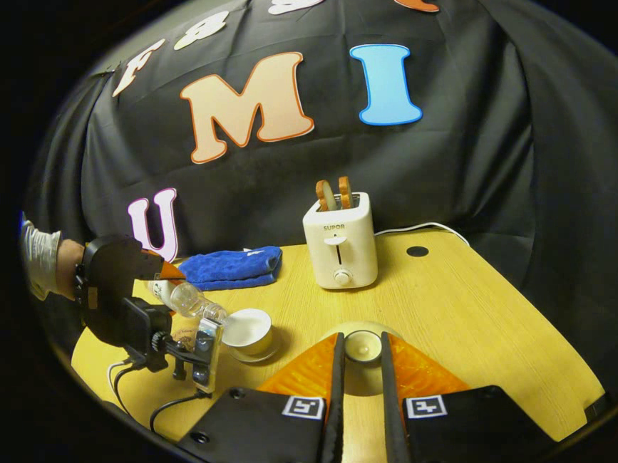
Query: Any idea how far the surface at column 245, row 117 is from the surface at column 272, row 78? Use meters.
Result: 0.15 meters.
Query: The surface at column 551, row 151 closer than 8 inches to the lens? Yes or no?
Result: No.
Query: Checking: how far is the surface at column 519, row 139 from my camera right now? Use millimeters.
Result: 385 millimeters.
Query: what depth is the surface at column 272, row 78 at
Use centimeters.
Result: 51 centimeters.
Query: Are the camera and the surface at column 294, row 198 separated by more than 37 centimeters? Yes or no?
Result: Yes.
